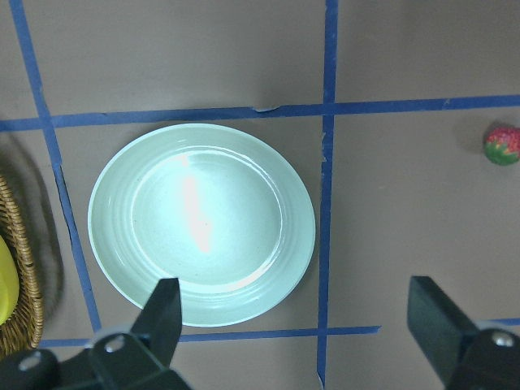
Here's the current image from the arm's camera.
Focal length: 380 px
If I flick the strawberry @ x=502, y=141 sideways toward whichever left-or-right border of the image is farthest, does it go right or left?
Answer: left
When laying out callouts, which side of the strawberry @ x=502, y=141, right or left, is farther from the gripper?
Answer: right
